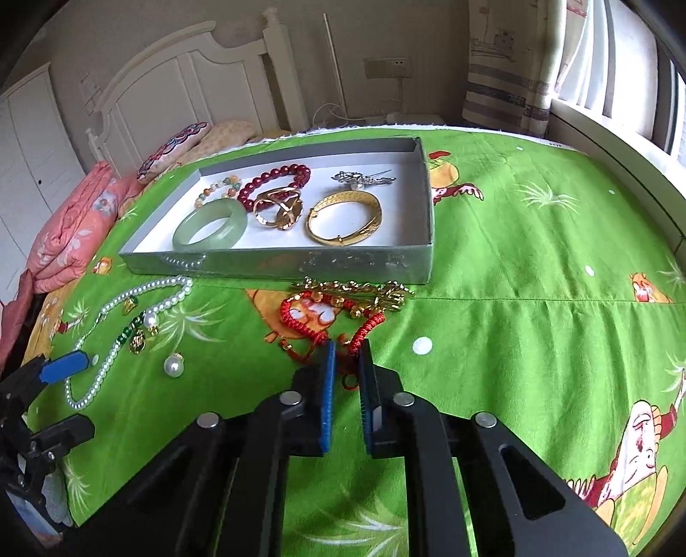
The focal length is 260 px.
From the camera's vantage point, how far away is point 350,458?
0.098 metres

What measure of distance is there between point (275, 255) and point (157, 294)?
0.133 metres

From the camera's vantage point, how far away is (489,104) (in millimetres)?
506

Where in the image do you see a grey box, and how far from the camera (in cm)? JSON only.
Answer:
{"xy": [279, 262], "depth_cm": 15.7}

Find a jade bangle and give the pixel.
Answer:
[210,227]

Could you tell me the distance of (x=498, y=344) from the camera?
118mm

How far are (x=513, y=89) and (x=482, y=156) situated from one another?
48.6cm

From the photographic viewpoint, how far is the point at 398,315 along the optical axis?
0.468 ft

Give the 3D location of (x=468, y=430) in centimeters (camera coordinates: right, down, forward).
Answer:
(3.7, 4.5, 6.5)

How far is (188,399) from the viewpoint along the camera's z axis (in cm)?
12.7

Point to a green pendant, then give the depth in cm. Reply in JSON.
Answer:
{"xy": [137, 342], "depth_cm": 15.3}

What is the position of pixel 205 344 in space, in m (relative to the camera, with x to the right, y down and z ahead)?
(-0.090, 0.039, 0.151)

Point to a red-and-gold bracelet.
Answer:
[344,303]

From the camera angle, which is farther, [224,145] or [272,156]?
[224,145]

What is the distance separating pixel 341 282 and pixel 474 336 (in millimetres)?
85

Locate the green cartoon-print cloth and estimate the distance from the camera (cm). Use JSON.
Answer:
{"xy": [536, 321], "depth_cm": 11.9}

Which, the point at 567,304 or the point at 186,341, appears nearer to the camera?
the point at 567,304

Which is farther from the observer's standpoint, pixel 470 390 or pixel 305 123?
pixel 305 123

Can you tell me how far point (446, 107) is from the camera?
0.798 m

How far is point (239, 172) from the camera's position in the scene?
295mm

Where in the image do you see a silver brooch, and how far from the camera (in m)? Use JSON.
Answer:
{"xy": [360, 179], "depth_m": 0.222}

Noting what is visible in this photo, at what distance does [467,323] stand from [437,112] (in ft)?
3.344

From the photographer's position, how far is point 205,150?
0.764 m
